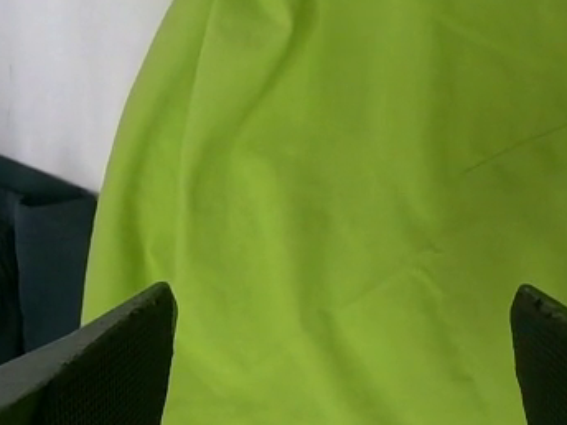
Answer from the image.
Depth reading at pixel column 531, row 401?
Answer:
Its depth is about 13 centimetres.
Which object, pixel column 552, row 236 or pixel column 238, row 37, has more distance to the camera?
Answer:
The farther one is pixel column 238, row 37.
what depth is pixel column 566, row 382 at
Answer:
Estimated at 11 centimetres.
